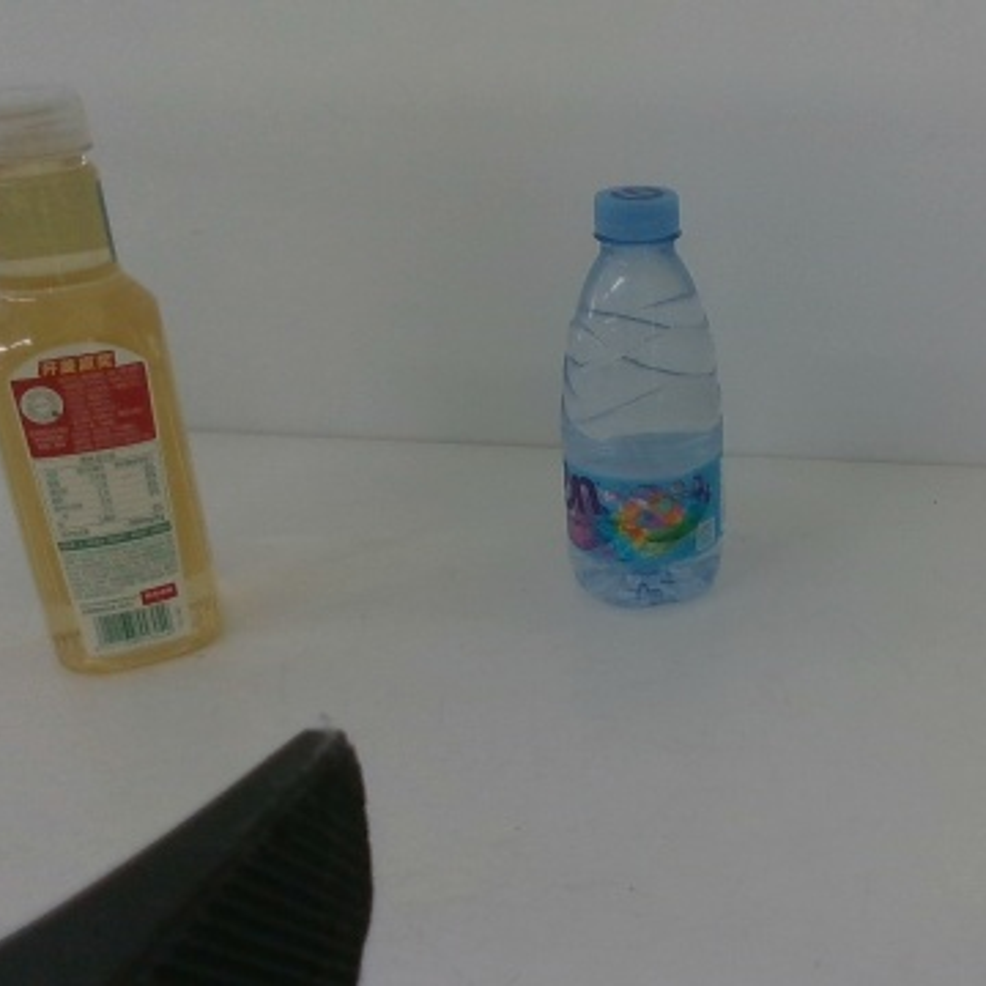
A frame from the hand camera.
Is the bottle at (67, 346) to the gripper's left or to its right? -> left
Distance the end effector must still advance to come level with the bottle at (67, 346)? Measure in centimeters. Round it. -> 30
